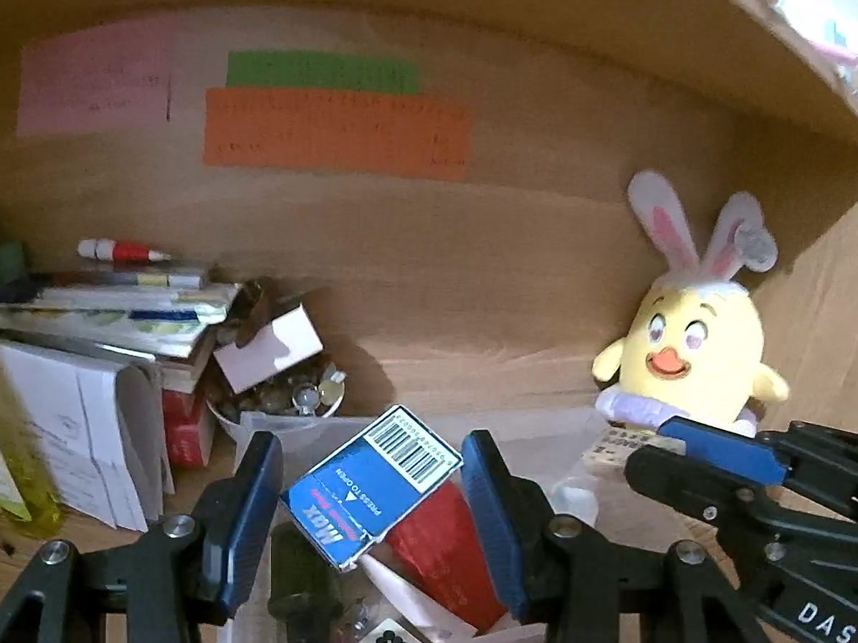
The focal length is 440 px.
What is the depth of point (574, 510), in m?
0.262
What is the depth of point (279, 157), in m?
0.314
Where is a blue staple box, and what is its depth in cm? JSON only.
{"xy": [370, 495], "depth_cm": 11.4}
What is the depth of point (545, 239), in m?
0.377
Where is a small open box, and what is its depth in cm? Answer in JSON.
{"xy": [270, 348], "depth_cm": 30.3}
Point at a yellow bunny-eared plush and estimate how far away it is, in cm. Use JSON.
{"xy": [689, 355], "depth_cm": 31.2}
